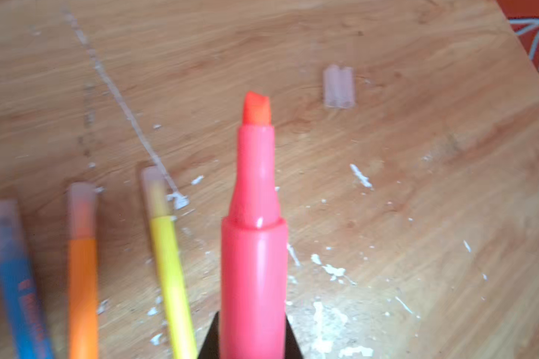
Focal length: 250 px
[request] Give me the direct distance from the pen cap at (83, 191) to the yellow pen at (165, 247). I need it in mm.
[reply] 67 mm.
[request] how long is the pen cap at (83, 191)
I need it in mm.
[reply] 35 mm.
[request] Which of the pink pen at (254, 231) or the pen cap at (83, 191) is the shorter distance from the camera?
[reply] The pink pen.
